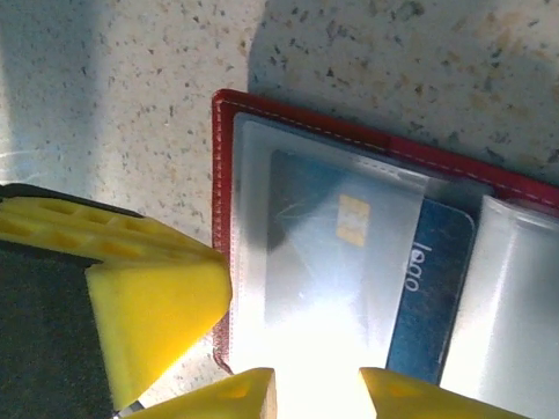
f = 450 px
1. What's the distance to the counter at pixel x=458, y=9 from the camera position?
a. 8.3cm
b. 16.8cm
a
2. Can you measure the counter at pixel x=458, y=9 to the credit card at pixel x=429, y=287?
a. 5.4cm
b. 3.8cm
a
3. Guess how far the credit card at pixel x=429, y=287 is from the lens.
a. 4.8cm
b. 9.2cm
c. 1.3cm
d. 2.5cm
b
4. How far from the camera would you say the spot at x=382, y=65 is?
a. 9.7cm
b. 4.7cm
a
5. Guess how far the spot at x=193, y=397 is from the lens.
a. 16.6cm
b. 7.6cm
b
